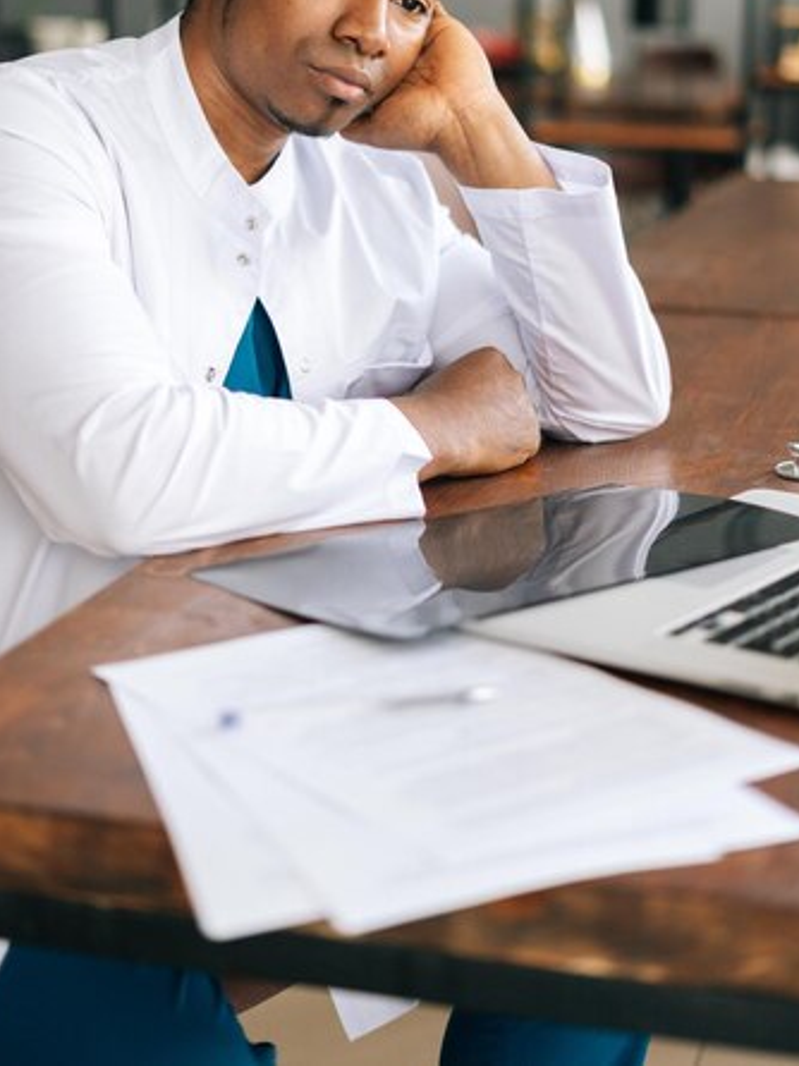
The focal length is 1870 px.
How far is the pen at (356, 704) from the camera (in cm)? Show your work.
Edge pixels: (218, 719), (496, 692)
True size across the view ≈ 13.0 cm
Size in the image = sqrt((496 - 218)^2 + (719 - 692)^2) = 279 px
Depth = focal length * true size / size in the image = 1870 * 13.0 / 279 = 87.1 cm
